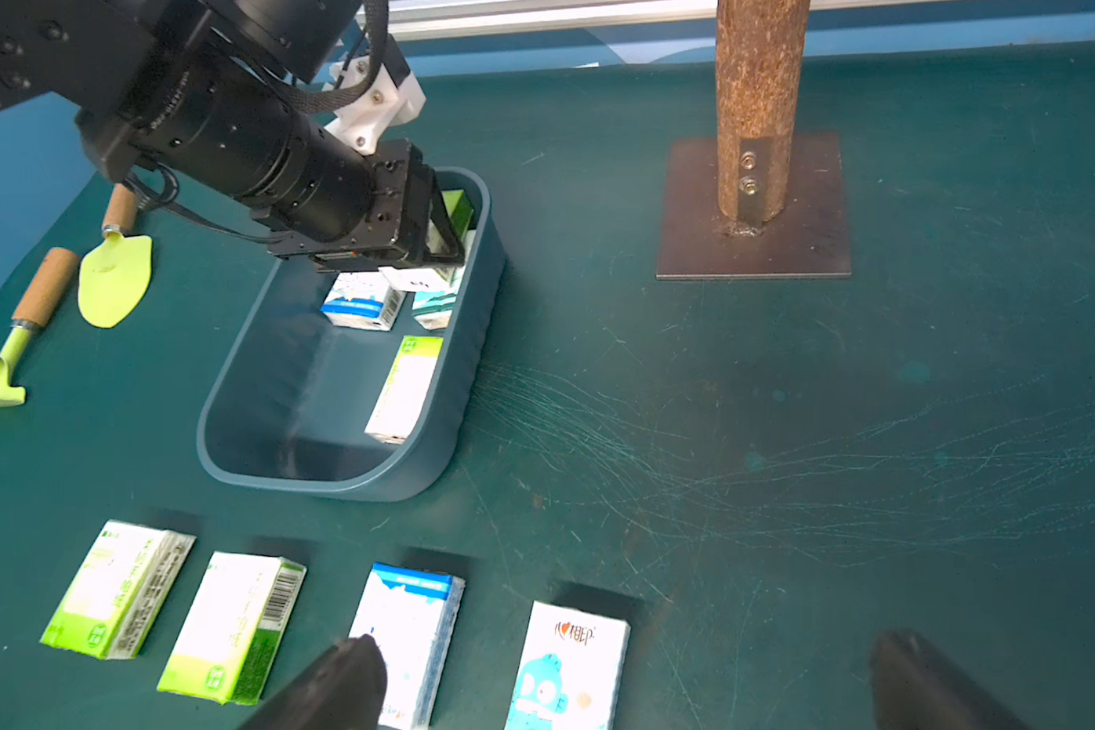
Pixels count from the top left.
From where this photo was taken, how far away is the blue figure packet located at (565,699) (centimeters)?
That's 27.4 centimeters.
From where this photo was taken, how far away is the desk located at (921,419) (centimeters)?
That's 33.5 centimeters.
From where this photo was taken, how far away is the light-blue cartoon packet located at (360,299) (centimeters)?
That's 42.4 centimeters.
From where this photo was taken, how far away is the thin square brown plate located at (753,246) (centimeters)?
That's 41.7 centimeters.
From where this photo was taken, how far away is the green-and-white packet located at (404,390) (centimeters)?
That's 37.7 centimeters.
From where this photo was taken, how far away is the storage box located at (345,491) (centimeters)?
That's 30.5 centimeters.
